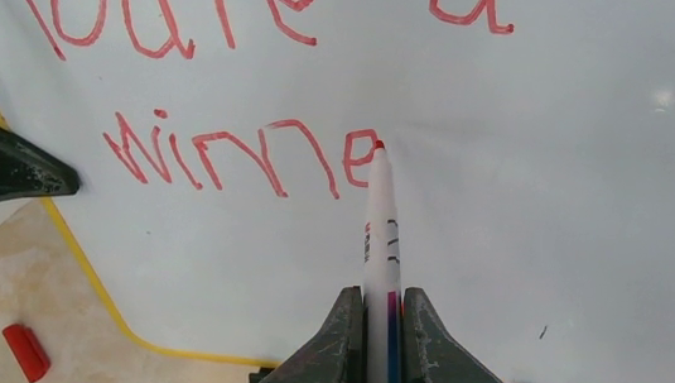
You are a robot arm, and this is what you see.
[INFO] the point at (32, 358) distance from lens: 0.386 m
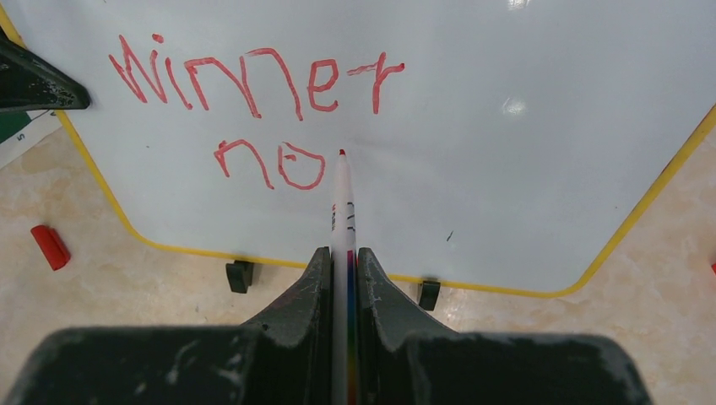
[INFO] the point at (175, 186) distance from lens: 0.245 m
